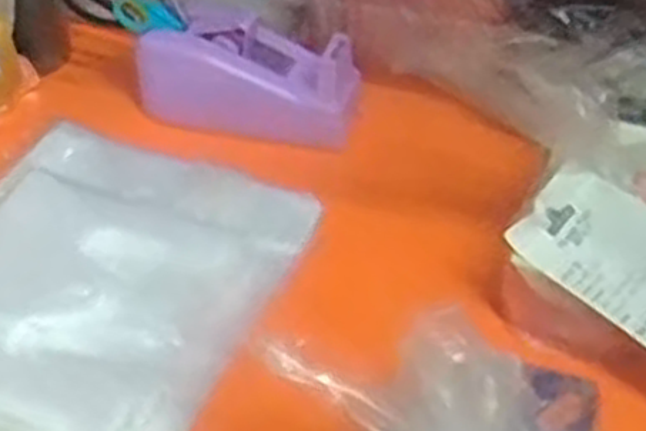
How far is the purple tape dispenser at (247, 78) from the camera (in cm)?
92.2
